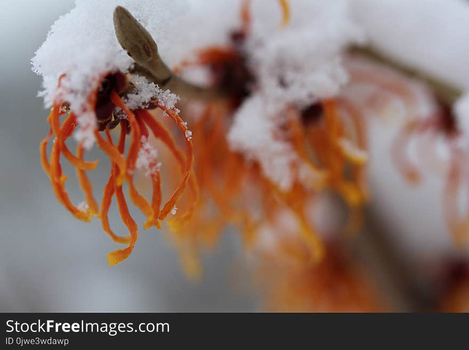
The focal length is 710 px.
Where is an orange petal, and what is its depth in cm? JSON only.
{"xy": [86, 184], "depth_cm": 7.8}
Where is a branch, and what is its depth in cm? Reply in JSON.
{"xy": [414, 73], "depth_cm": 10.1}
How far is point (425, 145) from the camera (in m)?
0.116
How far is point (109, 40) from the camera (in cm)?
6.8
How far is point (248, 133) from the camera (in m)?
0.095
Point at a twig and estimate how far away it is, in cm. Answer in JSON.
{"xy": [152, 58], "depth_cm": 6.6}
